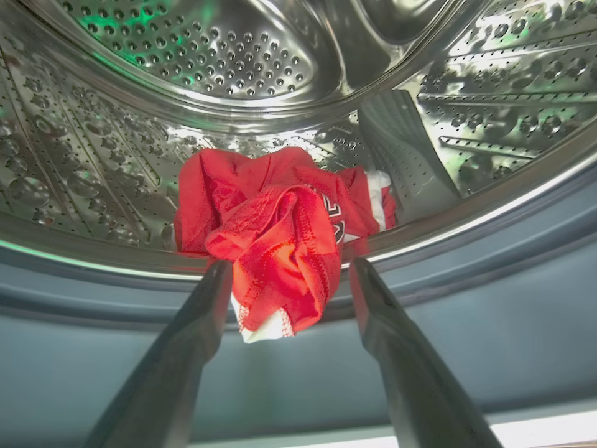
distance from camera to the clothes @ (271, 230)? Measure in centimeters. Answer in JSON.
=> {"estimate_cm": 14}
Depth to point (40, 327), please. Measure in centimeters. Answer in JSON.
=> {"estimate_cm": 15}
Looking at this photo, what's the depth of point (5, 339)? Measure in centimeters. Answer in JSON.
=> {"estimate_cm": 14}
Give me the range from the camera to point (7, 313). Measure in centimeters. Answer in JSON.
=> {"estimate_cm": 15}
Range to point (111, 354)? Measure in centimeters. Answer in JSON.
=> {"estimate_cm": 16}
